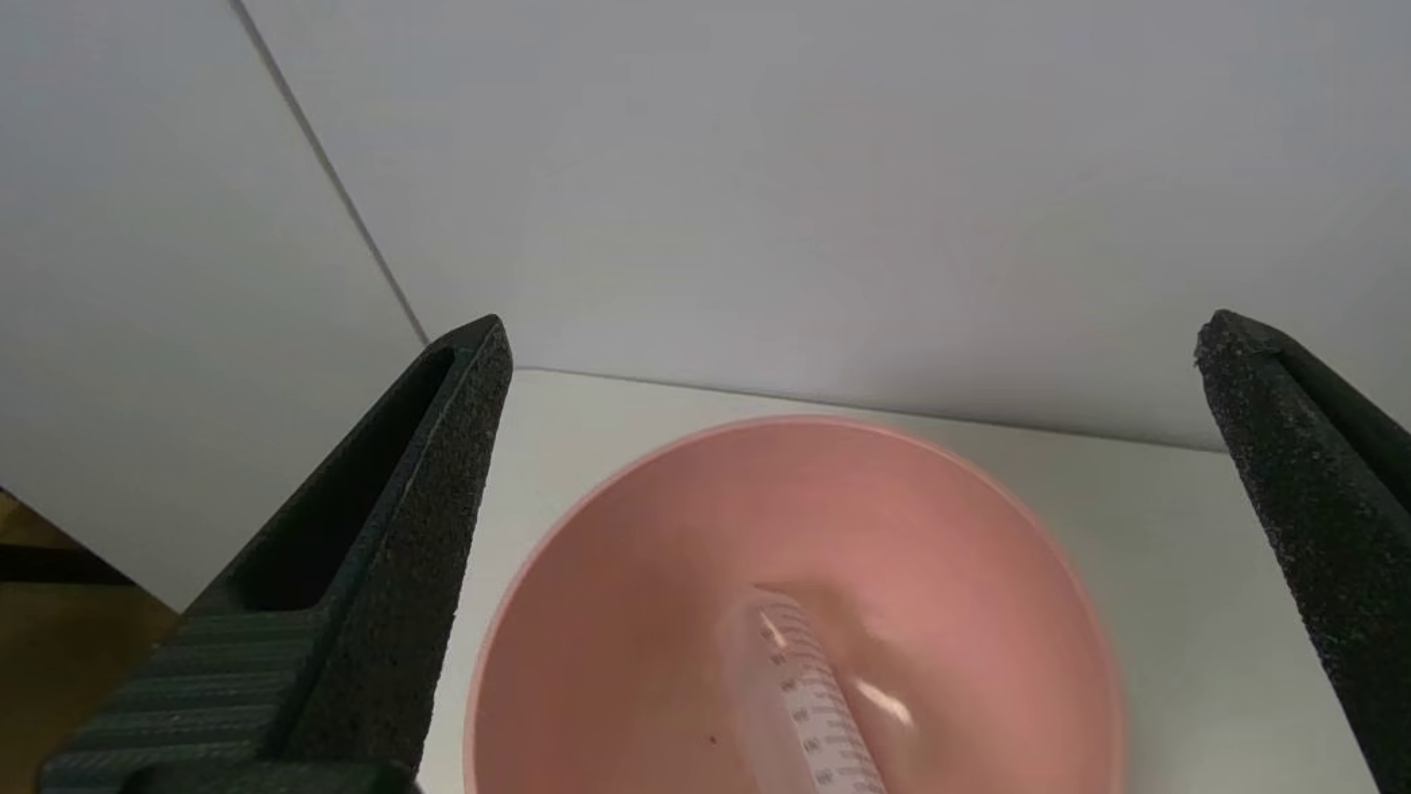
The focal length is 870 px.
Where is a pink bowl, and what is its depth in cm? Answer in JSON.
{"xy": [608, 591], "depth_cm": 24.6}
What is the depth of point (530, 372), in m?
0.371
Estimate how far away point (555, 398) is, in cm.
36.1
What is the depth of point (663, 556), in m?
0.257
